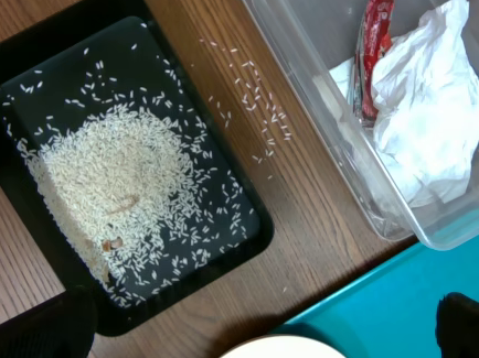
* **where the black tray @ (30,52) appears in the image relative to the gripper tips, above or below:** above
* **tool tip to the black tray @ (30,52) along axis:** 28 centimeters
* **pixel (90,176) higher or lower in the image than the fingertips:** higher
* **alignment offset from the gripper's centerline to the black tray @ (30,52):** 22 centimeters left, 4 centimeters up
